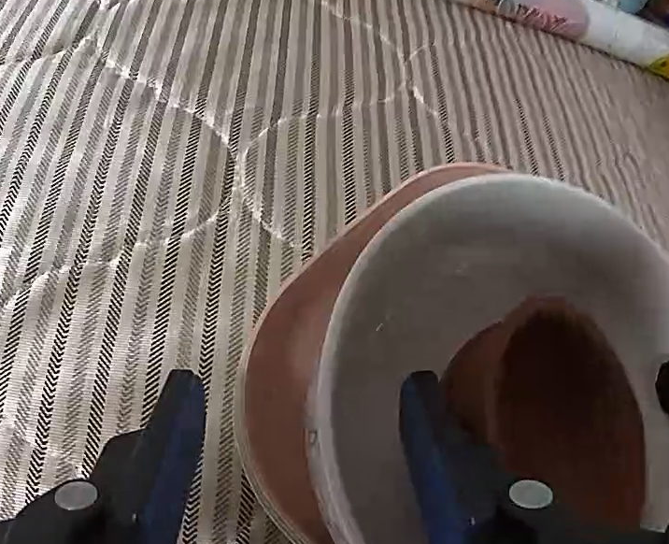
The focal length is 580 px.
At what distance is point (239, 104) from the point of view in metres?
0.229

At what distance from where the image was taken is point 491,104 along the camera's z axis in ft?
0.903

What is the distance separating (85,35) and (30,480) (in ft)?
0.621

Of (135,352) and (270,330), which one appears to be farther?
(135,352)

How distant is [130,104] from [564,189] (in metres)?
0.167

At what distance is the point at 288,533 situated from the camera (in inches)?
5.02

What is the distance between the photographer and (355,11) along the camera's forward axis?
0.281 m

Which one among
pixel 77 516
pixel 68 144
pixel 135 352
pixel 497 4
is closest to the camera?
pixel 77 516

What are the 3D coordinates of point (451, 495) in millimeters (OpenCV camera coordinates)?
(18, 34, 82)

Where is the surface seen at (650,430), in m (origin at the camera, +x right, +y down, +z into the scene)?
(0.093, 0.047, 0.146)

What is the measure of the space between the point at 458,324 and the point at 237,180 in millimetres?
104

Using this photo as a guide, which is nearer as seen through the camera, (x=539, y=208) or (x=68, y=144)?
(x=539, y=208)

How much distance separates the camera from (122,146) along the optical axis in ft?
0.670

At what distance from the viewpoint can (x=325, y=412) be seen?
10.5cm

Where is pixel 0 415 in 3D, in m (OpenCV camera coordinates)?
(-0.100, 0.045, 0.148)

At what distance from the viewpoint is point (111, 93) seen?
0.214 m

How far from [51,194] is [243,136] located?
0.078m

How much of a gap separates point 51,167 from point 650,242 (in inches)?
7.97

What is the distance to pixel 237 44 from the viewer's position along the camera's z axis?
247mm

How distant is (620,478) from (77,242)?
184 mm

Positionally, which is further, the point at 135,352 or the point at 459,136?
the point at 459,136

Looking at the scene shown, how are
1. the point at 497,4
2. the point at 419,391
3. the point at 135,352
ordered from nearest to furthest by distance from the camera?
the point at 419,391 → the point at 135,352 → the point at 497,4

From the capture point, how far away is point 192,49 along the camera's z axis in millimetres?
238
